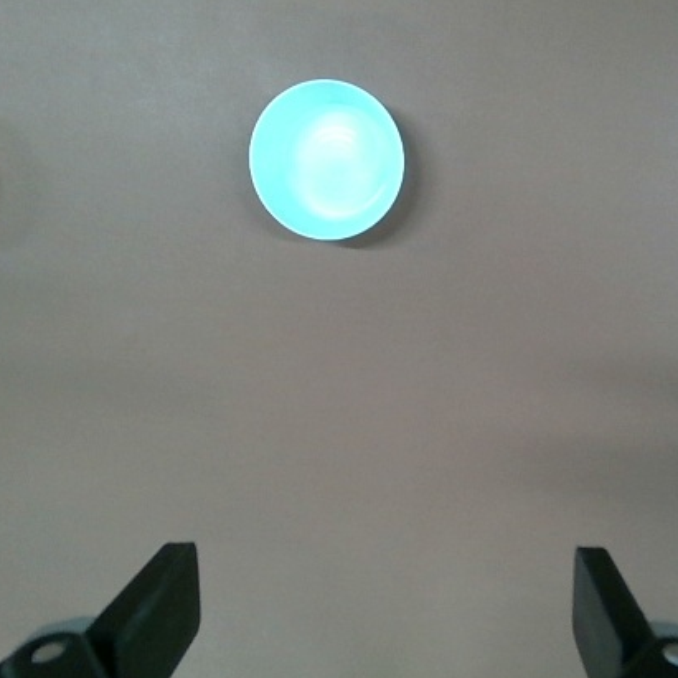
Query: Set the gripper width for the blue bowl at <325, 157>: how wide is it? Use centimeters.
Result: 12.2 cm
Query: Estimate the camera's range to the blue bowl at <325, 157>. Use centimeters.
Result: 52.6 cm
